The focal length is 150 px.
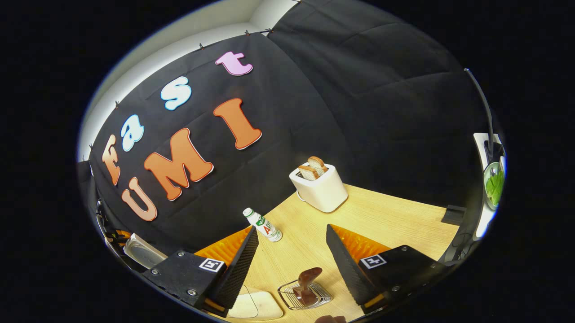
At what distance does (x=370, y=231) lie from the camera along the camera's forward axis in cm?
30.1

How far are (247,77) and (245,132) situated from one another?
1.316 feet

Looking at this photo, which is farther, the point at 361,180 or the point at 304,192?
the point at 361,180

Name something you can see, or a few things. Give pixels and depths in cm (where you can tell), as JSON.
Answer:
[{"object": "wooden table", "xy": [386, 215], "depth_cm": 31.0}, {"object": "wire holder", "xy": [304, 295]}]

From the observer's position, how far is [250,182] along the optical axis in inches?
29.70

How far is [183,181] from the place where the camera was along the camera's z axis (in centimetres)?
60.3

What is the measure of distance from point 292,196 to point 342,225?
1.203ft

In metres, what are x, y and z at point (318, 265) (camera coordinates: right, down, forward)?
(0.077, 0.305, 0.288)

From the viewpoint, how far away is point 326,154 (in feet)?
3.033

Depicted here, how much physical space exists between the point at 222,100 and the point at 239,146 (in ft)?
1.052

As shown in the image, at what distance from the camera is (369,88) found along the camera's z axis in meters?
0.554

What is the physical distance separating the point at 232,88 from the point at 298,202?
0.781m

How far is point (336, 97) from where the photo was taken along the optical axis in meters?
0.764

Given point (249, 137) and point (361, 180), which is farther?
point (361, 180)

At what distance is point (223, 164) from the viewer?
690 mm

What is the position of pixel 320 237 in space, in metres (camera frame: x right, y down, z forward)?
(0.093, 0.257, 0.384)

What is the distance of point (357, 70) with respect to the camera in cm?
53.3

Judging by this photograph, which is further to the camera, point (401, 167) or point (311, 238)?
point (401, 167)
